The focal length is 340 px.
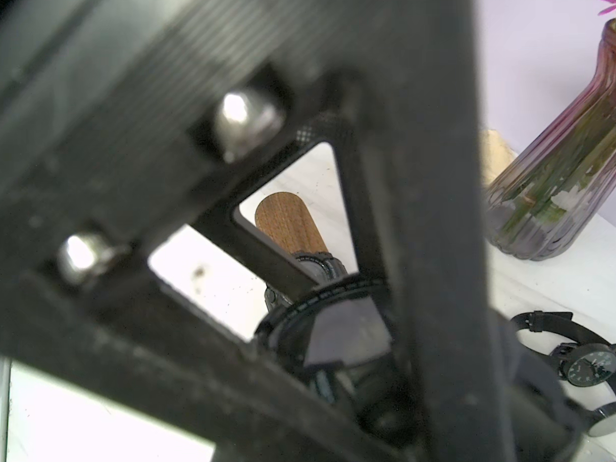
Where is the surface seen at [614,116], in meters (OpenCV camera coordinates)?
(0.262, -0.093, 0.342)

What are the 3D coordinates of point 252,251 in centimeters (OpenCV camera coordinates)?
(-1.6, 0.5, 9.6)

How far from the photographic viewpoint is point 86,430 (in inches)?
9.51

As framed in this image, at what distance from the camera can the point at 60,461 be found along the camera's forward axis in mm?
226

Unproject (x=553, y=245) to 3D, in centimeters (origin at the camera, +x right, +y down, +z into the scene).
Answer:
(26.1, 1.4, 41.6)

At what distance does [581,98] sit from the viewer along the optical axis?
0.36 m

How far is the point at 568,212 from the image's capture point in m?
0.39

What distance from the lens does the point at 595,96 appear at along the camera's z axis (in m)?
0.35

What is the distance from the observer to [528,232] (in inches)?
16.47

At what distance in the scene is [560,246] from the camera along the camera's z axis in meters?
0.42

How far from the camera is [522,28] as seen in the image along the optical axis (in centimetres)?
56.9

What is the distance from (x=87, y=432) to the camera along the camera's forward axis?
24.1 cm
